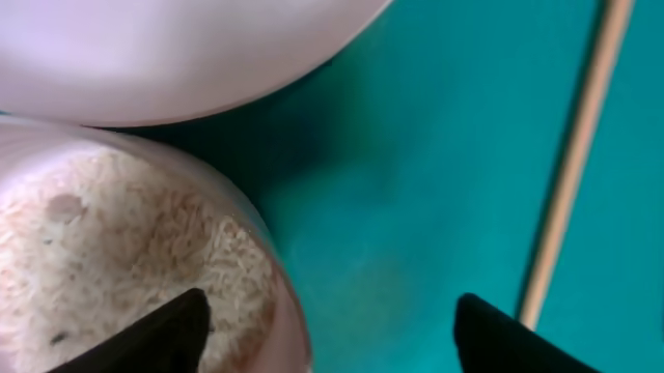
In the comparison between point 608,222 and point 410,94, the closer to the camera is point 410,94.
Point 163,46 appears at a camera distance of 0.093 m.
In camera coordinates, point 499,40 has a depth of 0.108 m.
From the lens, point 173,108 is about 0.091 m away.
